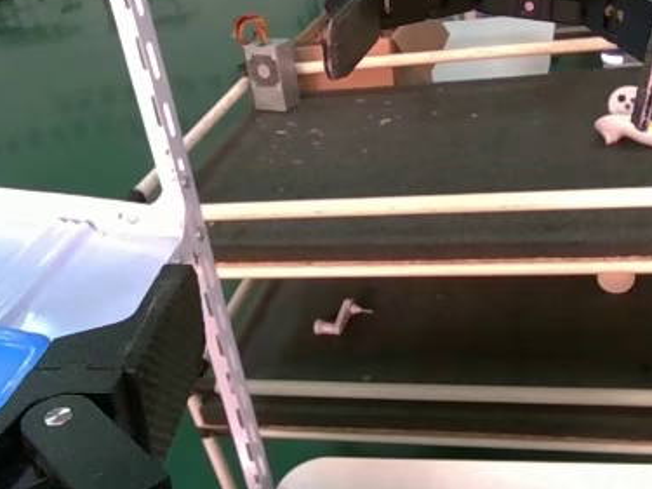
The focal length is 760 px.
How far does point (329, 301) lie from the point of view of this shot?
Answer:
1.66 m
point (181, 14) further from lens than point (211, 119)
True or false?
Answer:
true
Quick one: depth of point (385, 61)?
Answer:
1.75 m
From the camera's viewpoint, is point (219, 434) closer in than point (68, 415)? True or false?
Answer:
false
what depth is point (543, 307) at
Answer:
1.53 m
